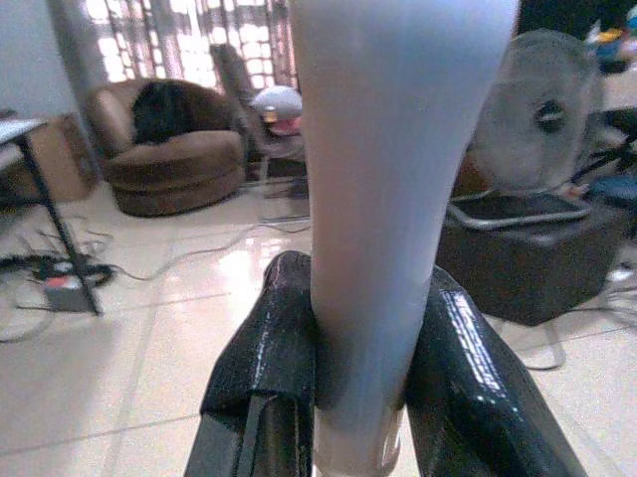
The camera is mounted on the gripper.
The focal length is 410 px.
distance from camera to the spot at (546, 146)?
1087 mm.
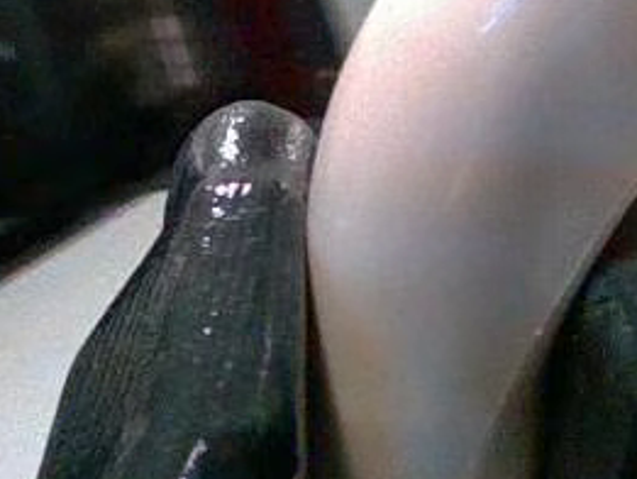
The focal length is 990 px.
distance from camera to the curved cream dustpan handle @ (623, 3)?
59 mm.
